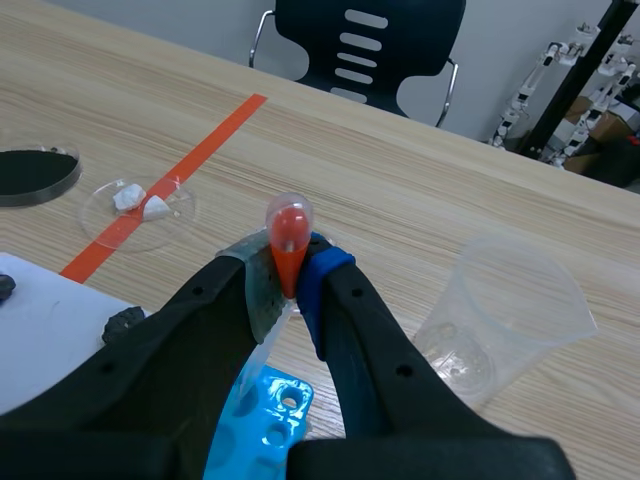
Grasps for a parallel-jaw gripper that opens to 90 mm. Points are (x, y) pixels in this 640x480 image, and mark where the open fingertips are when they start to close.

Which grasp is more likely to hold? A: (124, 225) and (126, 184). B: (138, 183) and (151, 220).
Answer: A

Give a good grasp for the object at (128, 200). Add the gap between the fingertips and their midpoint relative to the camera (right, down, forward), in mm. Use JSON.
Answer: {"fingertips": [[126, 181], [130, 228]], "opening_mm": 58, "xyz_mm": [-167, -28, 328]}

